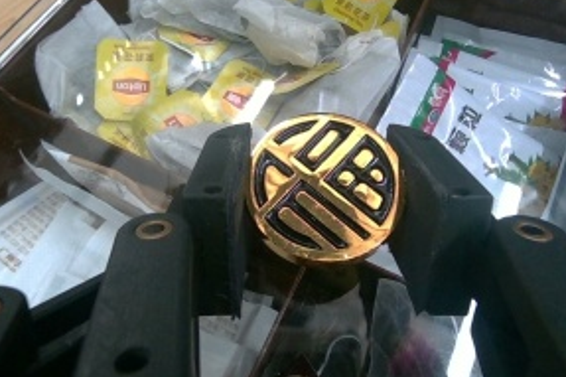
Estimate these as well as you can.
narrower than 2.1 cm, the round gold-and-black disc at column 326, row 188? No
Find the depth of the round gold-and-black disc at column 326, row 188. Round it. 9 cm
